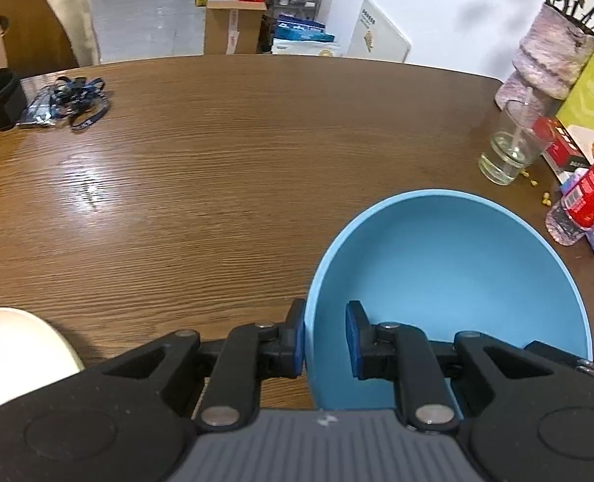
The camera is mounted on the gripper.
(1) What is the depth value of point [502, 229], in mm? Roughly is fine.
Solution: 173
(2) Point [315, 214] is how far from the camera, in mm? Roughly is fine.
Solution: 393
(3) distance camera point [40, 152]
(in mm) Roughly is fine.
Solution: 379
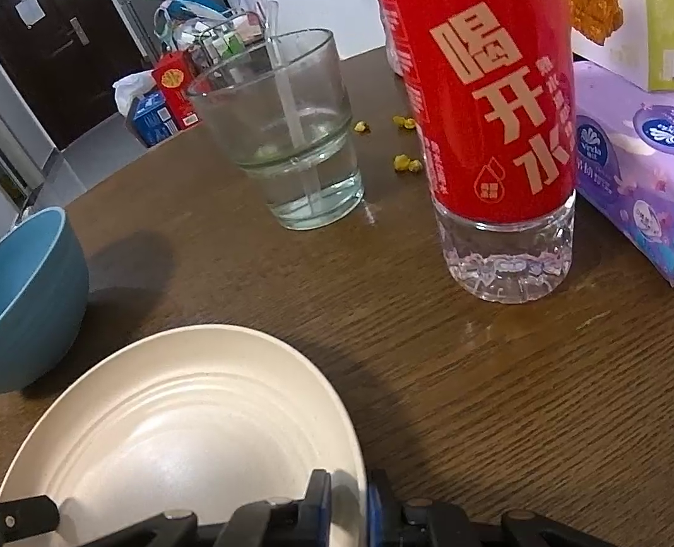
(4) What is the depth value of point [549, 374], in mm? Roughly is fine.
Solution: 174
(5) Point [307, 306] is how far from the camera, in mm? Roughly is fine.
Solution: 244
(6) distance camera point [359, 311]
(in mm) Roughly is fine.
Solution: 230
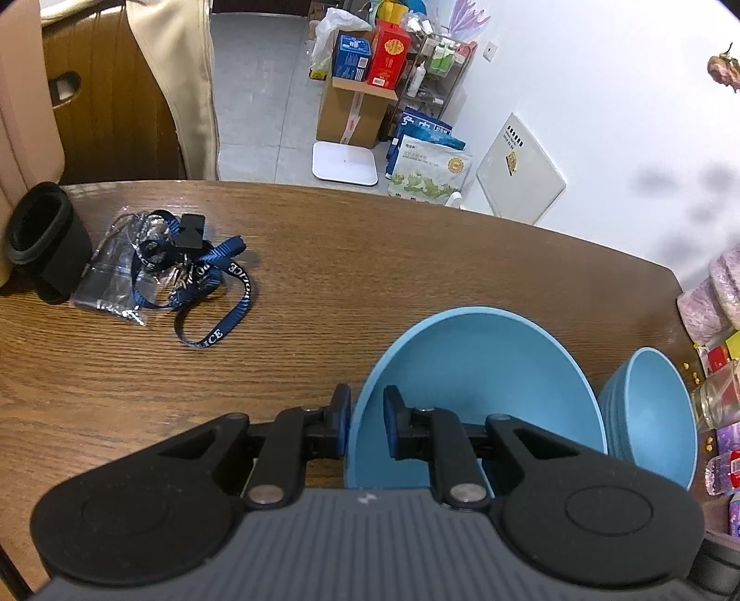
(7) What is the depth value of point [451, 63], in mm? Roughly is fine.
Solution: 1274
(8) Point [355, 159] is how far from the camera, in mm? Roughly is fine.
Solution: 1554
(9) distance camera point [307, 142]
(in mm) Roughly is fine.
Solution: 1580
